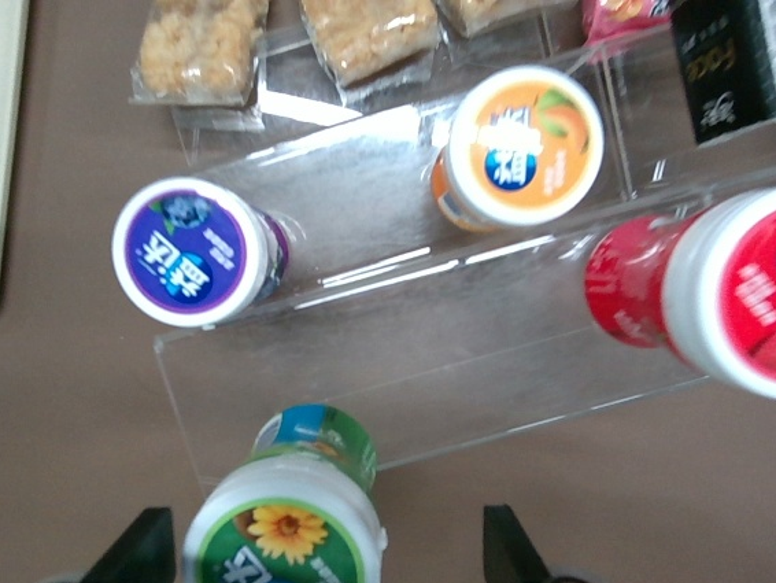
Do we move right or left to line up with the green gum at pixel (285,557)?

Left

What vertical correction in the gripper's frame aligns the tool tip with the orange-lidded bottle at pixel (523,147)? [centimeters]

Up: 11.3 centimeters

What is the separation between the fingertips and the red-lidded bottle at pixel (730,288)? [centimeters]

12.1 centimeters

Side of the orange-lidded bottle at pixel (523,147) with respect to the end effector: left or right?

Right

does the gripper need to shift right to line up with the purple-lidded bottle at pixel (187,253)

No

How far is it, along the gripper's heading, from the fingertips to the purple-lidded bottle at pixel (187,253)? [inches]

1.8 inches

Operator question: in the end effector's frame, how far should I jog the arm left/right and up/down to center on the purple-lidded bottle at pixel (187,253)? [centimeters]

Left: 5.6 centimeters, then up: 7.6 centimeters

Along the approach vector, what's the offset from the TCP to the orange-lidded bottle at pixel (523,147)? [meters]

0.045 meters

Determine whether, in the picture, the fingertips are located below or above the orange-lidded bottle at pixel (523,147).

Below

